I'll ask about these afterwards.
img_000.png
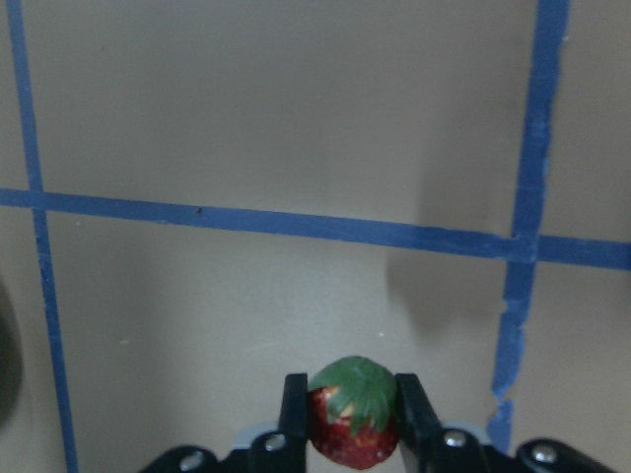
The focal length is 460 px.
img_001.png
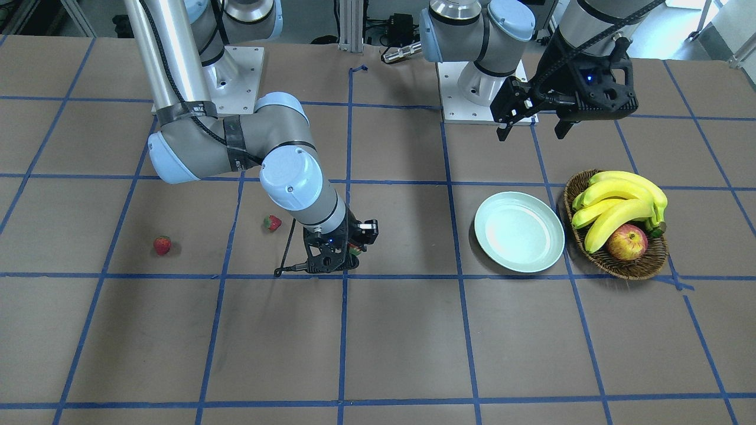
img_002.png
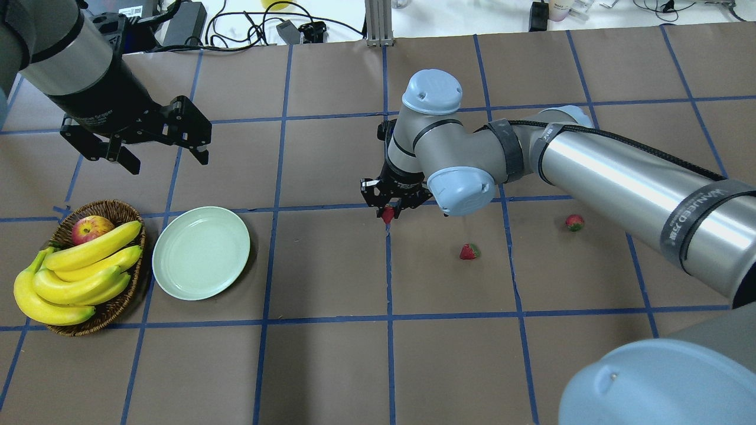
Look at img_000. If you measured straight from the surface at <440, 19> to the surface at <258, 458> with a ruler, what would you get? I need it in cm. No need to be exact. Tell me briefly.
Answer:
About 15 cm.
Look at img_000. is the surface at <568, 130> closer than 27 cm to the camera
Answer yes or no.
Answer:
Yes.
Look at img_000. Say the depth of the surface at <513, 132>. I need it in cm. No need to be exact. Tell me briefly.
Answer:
Estimated at 16 cm.
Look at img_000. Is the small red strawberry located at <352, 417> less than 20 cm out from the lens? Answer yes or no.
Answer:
Yes.
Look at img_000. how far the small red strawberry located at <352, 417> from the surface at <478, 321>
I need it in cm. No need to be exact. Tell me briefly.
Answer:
Straight line: 7 cm.
